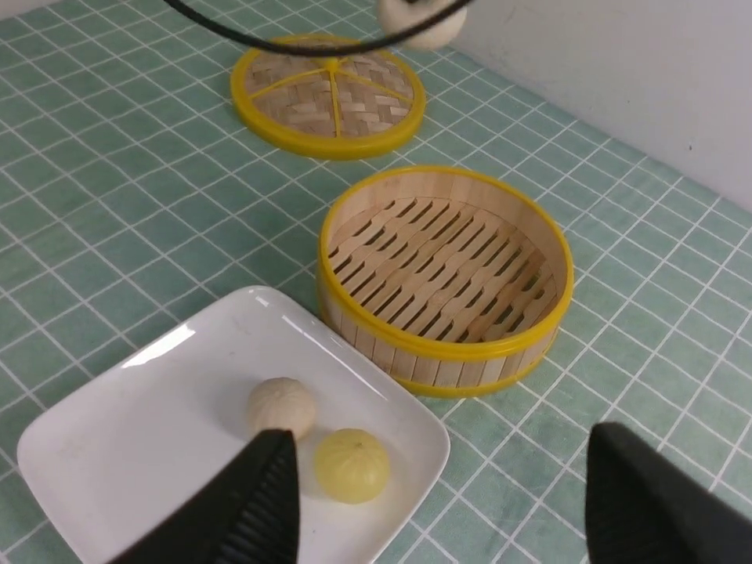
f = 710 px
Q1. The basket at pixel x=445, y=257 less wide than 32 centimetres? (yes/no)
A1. Yes.

